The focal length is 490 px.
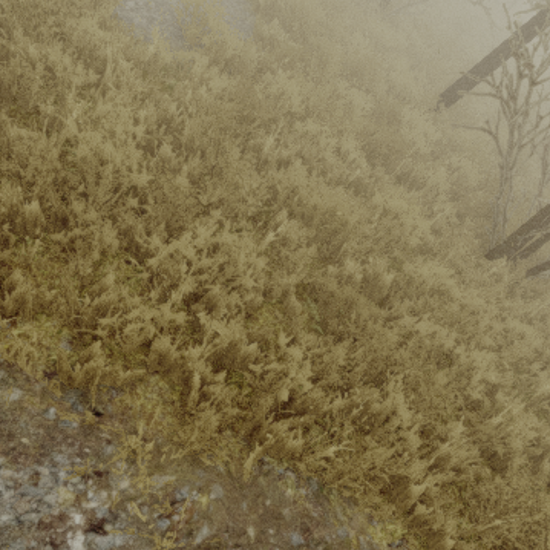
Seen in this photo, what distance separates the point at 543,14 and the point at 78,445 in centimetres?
856

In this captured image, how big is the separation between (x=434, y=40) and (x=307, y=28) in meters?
4.78

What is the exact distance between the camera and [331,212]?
490cm

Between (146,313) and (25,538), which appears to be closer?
(25,538)

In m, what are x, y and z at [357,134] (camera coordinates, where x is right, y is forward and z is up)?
(1.11, 6.45, 1.77)

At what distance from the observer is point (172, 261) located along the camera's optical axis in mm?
3645

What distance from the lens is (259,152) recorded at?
5.44 m

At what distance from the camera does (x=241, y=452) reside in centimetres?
323

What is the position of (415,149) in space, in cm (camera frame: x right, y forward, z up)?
(208, 713, 179)

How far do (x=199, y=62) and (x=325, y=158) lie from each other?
165cm

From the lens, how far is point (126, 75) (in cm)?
480

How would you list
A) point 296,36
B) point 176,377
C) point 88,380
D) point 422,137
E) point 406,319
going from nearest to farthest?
point 88,380, point 176,377, point 406,319, point 422,137, point 296,36

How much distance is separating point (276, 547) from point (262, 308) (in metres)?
1.91

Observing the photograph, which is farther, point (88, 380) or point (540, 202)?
point (540, 202)

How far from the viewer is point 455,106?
8.84 metres

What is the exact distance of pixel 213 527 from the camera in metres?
2.83

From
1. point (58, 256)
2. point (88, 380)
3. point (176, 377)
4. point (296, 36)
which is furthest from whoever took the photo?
point (296, 36)

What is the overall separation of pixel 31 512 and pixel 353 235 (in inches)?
140

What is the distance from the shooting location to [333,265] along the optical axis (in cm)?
504

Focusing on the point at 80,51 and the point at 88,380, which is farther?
the point at 80,51

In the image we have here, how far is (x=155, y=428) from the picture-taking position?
3.10m

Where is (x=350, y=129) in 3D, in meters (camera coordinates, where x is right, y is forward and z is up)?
(0.95, 6.10, 1.72)

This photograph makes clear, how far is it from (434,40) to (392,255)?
8.04 metres
